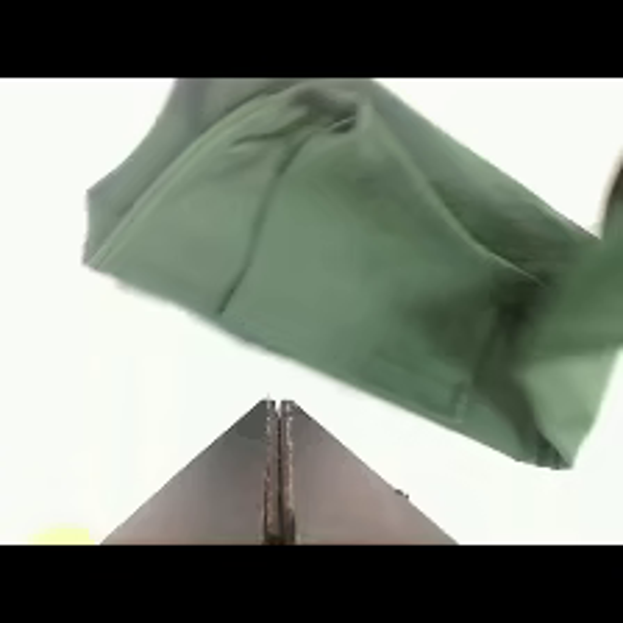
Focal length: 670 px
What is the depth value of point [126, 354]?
338 mm

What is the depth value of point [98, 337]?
332 mm

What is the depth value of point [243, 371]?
367 mm

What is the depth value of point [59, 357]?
324 mm

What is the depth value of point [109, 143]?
333 mm

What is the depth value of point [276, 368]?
376 mm

